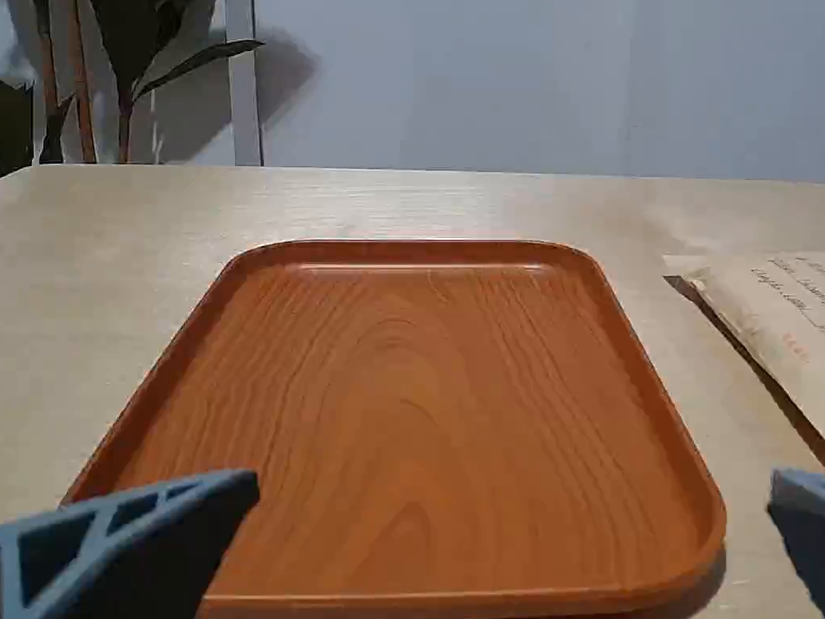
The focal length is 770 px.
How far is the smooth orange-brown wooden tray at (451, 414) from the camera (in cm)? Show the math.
Actual size ≈ 17.3 cm
Opposite edges: (107, 434), (683, 427)
Apparent size = √((683 − 107)² + (434 − 427)²) = 576 px
Depth = focal length × actual size ÷ apparent size = 770 × 17.3 ÷ 576 = 23.1 cm
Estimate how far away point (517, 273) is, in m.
0.374
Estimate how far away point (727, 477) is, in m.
0.231
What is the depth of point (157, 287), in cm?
35.2
